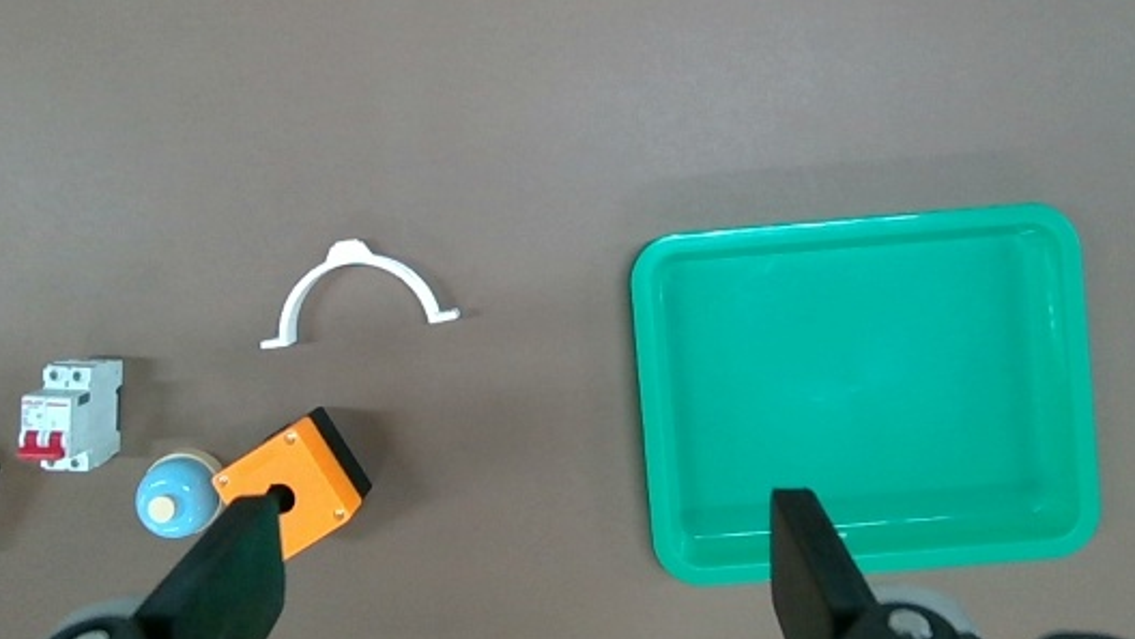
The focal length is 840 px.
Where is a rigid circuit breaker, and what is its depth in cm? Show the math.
Pixel: (67, 435)
Opposite edges: (69, 362), (69, 470)
Size in pixels = 470 - 362 = 108 px
Physical size ≈ 7.7 cm
Distance from the camera = focal length · physical size / size in pixels = 840 · 7.7 / 108 = 59.9 cm
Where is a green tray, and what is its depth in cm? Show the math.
Pixel: (888, 362)
Opposite edges: (643, 412), (1089, 377)
Size in pixels = √((1089 - 643)² + (412 - 377)²) = 447 px
Physical size ≈ 33.1 cm
Distance from the camera = focal length · physical size / size in pixels = 840 · 33.1 / 447 = 62.2 cm
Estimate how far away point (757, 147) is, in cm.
63.8
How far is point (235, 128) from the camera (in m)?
0.65
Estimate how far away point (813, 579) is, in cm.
12.0
